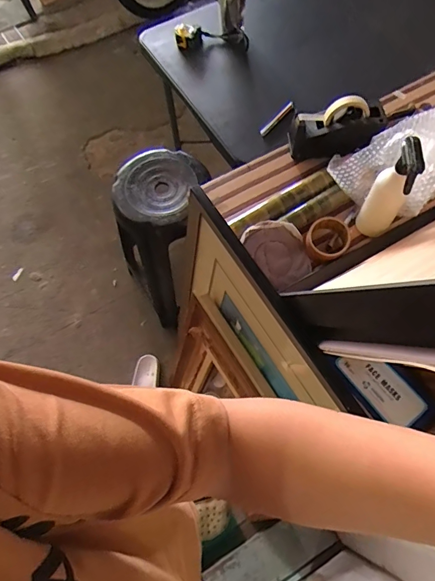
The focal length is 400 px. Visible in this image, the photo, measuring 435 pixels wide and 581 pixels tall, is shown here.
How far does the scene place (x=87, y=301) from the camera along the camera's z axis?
1.654 m

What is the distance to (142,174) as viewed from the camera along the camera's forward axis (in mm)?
1168

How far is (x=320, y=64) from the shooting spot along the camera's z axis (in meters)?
1.233

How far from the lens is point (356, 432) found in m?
0.241

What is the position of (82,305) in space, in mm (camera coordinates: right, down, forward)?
(-552, 63, 1655)

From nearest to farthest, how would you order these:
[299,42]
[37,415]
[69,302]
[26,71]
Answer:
1. [37,415]
2. [299,42]
3. [69,302]
4. [26,71]

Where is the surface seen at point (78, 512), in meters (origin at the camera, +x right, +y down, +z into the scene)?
(-0.083, 0.133, 0.237)

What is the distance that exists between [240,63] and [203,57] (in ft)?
0.378

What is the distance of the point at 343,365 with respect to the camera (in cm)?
66.5

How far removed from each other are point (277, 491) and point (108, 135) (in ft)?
6.582

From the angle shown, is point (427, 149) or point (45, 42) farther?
point (45, 42)

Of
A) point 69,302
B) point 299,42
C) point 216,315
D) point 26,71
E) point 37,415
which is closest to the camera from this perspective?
point 37,415

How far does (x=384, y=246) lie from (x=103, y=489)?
0.751 metres

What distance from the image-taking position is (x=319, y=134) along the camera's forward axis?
906mm

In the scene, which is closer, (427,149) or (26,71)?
(427,149)

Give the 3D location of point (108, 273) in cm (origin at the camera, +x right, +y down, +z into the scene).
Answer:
(-44.1, -6.7, 163.9)

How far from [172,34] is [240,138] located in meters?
0.438

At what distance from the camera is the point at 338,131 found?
904 mm

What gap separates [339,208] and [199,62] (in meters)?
0.652

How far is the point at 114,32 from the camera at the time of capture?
229.8 centimetres

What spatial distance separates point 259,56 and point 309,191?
474mm

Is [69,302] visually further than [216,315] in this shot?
Yes

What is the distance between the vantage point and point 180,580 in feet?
1.529
